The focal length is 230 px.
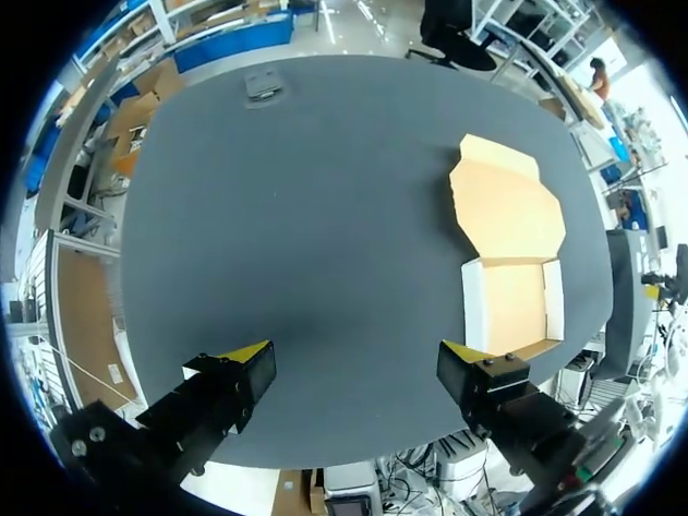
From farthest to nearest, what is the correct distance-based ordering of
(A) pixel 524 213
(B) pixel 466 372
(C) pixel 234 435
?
(A) pixel 524 213 → (C) pixel 234 435 → (B) pixel 466 372

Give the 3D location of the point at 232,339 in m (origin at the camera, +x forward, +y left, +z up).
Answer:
(0.244, 0.137, -0.098)

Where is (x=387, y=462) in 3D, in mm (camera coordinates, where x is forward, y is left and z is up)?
(777, -199, -1001)

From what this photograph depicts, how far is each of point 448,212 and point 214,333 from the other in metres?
0.349

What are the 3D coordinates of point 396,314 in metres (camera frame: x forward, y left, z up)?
(0.264, -0.062, -0.068)

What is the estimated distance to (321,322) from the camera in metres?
0.256

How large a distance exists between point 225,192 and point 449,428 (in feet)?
1.525

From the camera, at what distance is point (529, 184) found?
27.5 cm

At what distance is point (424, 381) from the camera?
253 millimetres

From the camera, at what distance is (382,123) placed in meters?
0.308

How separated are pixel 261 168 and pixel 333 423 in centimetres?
34.8

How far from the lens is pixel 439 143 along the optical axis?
0.311 metres

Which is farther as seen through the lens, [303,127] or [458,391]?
[303,127]

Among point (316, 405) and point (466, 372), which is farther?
point (316, 405)

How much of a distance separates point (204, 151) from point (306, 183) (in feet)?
0.604

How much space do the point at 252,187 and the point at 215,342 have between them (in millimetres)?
204

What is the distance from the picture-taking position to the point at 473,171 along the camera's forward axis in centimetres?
25.9

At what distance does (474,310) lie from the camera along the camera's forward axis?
0.249 metres

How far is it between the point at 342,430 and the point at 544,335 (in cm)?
37.1

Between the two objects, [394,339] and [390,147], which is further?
[390,147]

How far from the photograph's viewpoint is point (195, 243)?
0.846 feet

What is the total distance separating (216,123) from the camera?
0.946 ft

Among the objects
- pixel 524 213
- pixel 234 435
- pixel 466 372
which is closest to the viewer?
pixel 466 372
